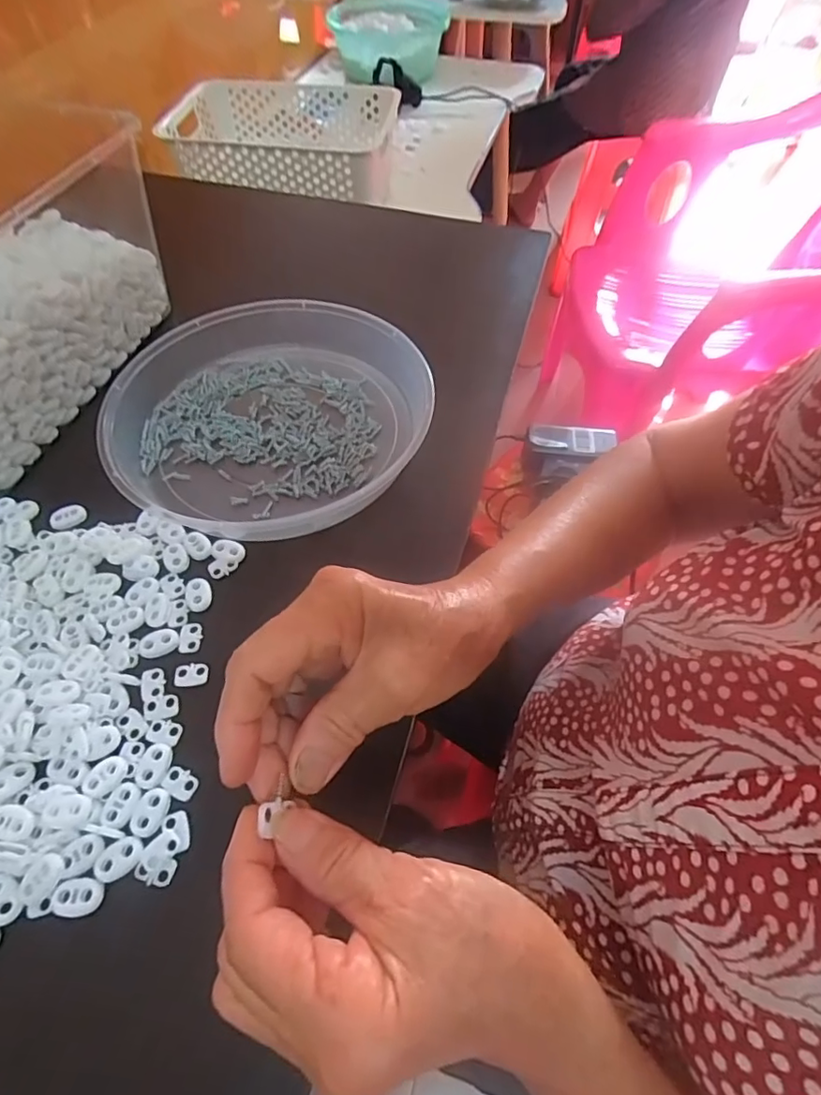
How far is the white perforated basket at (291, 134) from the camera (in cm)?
77.2
